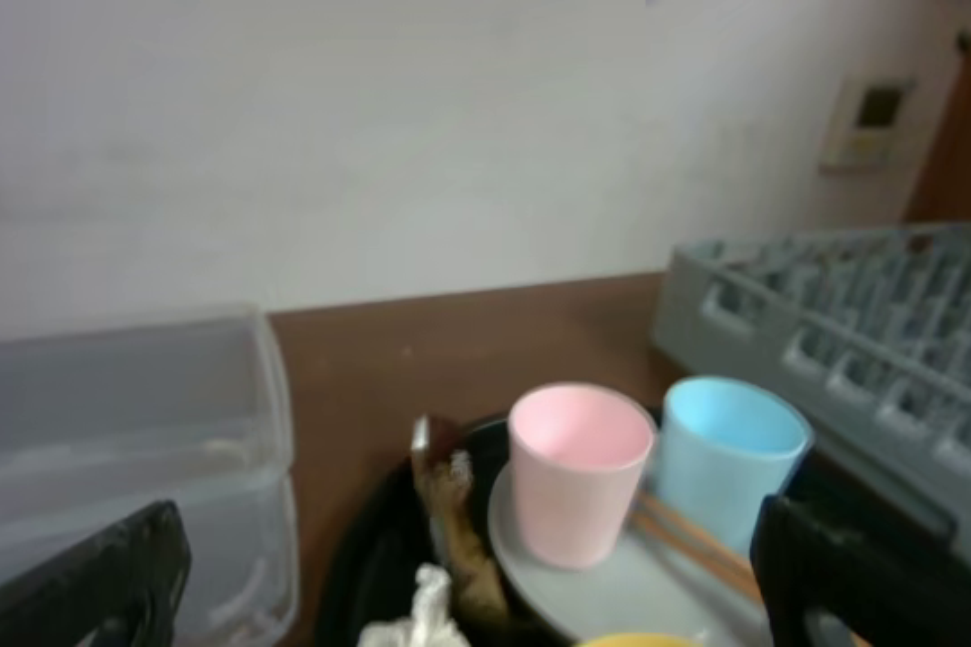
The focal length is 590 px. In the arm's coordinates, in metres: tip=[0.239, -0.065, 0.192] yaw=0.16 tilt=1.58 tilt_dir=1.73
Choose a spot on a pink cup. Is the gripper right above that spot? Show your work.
Pink cup: pixel (583, 428)
Where the gripper would land: below the picture
Gap right in the picture ~ 0.074 m
Gap up in the picture ~ 0.215 m
Picture right, in the arm's axes = (cos(yaw), sin(yaw)) = (cos(0.16), sin(0.16)) = (0.987, 0.159)
Picture up, in the arm's axes = (-sin(yaw), cos(yaw)) = (-0.159, 0.987)
Move = gap right * picture right + gap up * picture up = 0.074 * (0.987, 0.159) + 0.215 * (-0.159, 0.987) = (0.039, 0.224) m
Goal = tip + move = (0.239, -0.065) + (0.039, 0.224) = (0.278, 0.159) m
Length of the move = sqrt(0.039**2 + 0.224**2) = 0.227 m
Lined up (within 0.02 m)? 0.227 >= 0.02, so no
